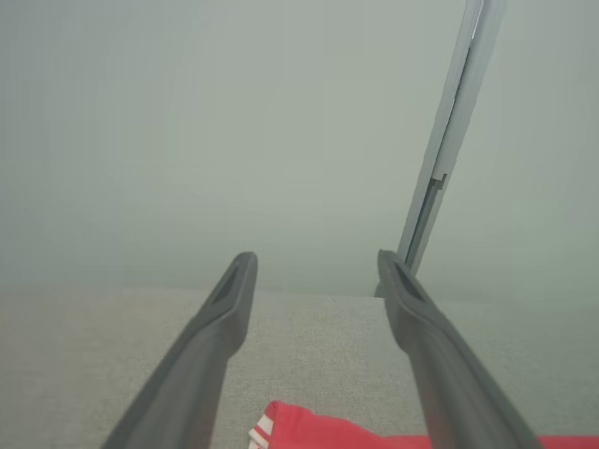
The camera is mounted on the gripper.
Question: In this picture, how far from the camera is the grey post located at (447, 137) (centimetres)? Roughly is fine.
Answer: 63 cm

Question: Can you tell how far point (340, 236) is from the camera (centimetres)? Roughly is fine.
Answer: 66 cm

Question: Which is closer: point (428, 250), point (253, 101)?
Answer: point (253, 101)

Question: distance from camera to point (175, 389) (centimetres)? Roughly is fine.
Answer: 6 cm

